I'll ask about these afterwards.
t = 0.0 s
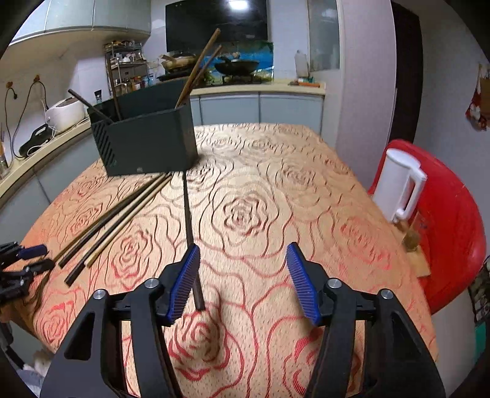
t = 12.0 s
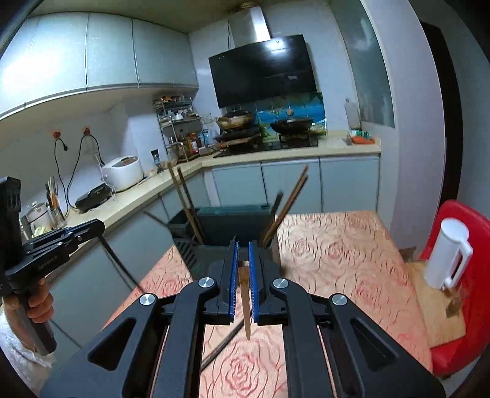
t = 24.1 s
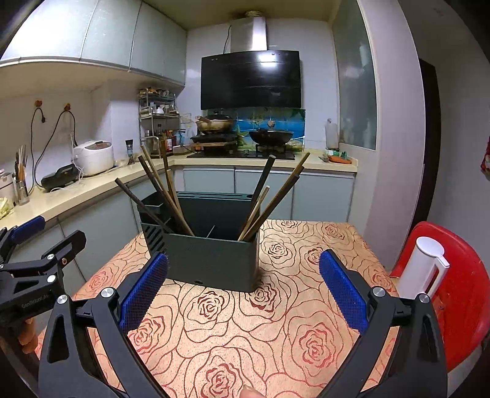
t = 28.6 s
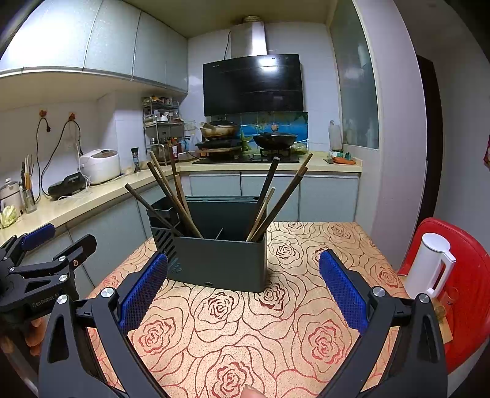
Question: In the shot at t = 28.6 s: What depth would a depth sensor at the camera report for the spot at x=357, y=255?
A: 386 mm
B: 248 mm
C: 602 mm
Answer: A: 386 mm

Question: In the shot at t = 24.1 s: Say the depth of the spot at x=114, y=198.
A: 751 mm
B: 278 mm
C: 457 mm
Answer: A: 751 mm

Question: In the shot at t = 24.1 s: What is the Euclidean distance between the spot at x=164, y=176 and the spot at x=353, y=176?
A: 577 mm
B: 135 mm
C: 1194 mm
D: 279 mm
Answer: C: 1194 mm

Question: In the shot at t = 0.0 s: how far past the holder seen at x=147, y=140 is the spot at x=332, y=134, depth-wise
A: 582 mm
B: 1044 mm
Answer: A: 582 mm

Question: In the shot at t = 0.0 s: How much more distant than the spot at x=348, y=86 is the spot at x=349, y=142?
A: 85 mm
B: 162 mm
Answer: B: 162 mm

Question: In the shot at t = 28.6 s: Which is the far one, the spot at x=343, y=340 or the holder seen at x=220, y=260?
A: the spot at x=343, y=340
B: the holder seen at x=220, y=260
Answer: B: the holder seen at x=220, y=260

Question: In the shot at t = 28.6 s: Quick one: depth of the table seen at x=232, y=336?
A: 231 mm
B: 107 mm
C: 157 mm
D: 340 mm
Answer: A: 231 mm

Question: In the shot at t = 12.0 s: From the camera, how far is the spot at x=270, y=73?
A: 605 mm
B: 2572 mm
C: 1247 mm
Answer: C: 1247 mm

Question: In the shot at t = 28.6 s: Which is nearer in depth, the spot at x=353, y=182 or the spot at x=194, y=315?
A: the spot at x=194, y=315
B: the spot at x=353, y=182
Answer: A: the spot at x=194, y=315

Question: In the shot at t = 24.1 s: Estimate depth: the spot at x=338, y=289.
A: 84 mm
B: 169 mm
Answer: A: 84 mm

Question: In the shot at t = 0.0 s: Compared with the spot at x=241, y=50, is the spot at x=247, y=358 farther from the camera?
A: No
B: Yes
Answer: A: No

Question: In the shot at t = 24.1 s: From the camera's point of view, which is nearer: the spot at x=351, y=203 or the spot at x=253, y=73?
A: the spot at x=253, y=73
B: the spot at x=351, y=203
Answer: B: the spot at x=351, y=203

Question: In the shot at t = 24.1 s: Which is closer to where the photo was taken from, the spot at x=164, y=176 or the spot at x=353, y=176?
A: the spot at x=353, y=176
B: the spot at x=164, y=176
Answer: A: the spot at x=353, y=176

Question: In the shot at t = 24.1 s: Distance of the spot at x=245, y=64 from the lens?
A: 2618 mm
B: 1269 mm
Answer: B: 1269 mm

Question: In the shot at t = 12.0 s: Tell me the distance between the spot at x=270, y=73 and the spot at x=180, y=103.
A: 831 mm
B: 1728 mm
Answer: A: 831 mm

